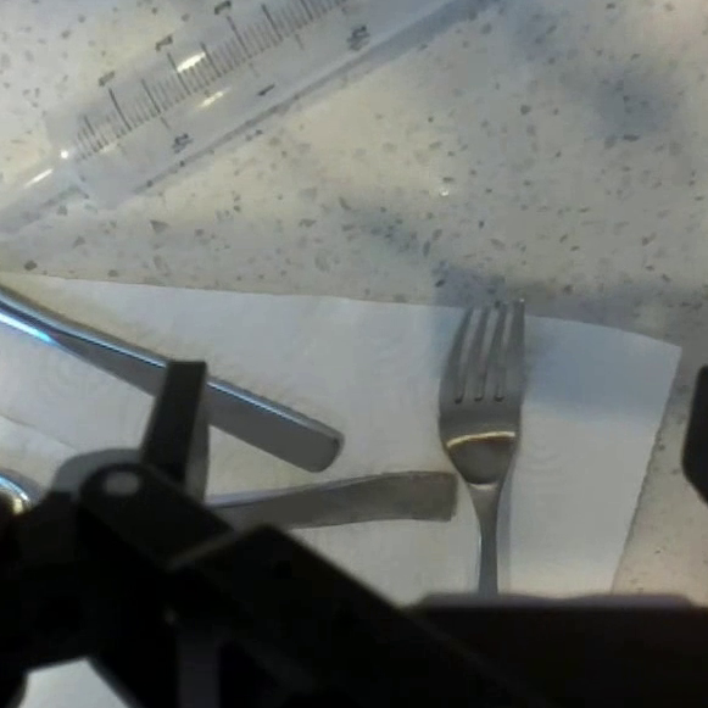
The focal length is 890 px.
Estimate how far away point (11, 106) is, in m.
0.257
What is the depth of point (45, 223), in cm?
26.0
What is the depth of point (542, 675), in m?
0.085
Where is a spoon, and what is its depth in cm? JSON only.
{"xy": [411, 494], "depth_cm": 28.7}
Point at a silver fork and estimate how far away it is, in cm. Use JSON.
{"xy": [486, 374], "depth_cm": 27.6}
